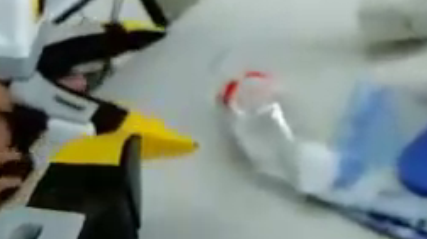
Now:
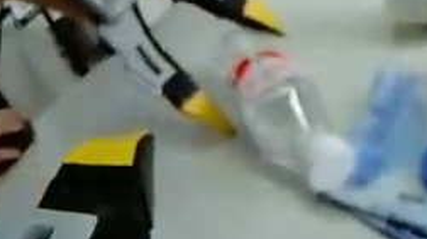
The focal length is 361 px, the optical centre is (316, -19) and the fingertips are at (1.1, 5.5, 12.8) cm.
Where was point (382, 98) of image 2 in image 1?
[359, 109]
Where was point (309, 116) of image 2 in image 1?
[293, 128]
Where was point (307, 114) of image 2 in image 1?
[292, 126]
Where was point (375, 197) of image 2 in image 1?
[357, 195]
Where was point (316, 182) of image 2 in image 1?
[303, 186]
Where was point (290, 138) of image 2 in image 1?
[278, 148]
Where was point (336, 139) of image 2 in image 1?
[320, 147]
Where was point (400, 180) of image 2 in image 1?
[379, 179]
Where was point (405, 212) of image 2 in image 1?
[385, 206]
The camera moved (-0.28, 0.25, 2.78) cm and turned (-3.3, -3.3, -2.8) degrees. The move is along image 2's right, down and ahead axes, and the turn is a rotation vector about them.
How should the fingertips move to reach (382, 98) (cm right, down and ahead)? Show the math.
Same point in image 1: (359, 109)
Lens distortion: too large to triangulate
Estimated depth ≈ 22.6 cm
Right of the camera ≈ 4.3 cm
Down from the camera ≈ 7.7 cm
From the fingertips = (right, down, depth) - fingertips = (4.3, 7.7, 22.6) - (1.1, 5.5, 12.8) = (3.2, 2.2, 9.8) cm
Would closing now pinch that exact spot? no
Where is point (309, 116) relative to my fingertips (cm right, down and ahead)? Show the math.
Same point in image 1: (293, 128)
Lens distortion: too large to triangulate
Estimated depth ≈ 20.6 cm
Right of the camera ≈ -0.5 cm
Down from the camera ≈ 8.1 cm
From the fingertips = (right, down, depth) - fingertips = (-0.5, 8.1, 20.6) - (1.1, 5.5, 12.8) = (-1.6, 2.6, 7.8) cm
Would closing now pinch that exact spot? no
